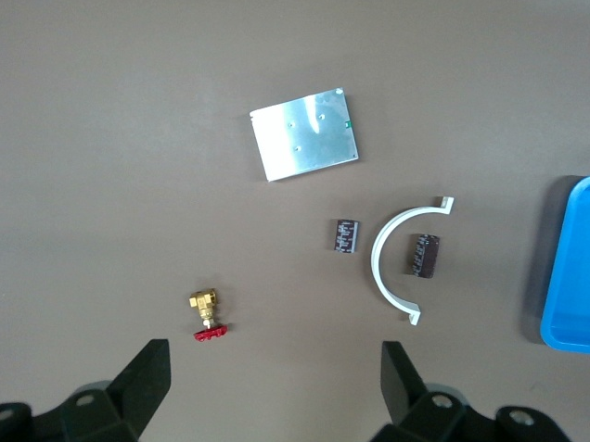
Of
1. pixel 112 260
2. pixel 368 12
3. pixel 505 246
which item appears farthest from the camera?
pixel 112 260

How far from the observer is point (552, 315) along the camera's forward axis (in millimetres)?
519

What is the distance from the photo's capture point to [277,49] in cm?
51.6

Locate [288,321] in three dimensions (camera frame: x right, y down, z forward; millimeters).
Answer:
(-11, 161, 576)

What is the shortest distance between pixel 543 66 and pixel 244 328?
0.589 metres

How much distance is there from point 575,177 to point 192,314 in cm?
62.1

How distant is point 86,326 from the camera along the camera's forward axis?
59.5 centimetres

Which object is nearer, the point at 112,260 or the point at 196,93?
the point at 196,93

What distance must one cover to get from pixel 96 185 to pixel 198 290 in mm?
227

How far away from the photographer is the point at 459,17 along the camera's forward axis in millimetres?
497

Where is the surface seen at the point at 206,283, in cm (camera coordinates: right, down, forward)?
(-14.1, 9.9, 57.4)

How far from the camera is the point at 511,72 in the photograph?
19.83 inches

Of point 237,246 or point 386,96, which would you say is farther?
point 237,246

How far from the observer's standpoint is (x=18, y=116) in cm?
54.9

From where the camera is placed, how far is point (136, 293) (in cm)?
58.2

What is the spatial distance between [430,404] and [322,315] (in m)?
0.480

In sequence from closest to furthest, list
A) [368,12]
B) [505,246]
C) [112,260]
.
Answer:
[368,12]
[505,246]
[112,260]

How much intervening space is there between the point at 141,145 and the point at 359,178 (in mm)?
333

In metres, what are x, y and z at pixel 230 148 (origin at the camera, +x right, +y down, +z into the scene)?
(-0.097, -0.108, 0.540)

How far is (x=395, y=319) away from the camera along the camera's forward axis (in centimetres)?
56.6

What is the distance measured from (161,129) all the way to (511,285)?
23.07 inches

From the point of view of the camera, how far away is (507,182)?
526 millimetres

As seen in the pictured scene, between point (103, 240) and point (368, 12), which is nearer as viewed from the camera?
point (368, 12)
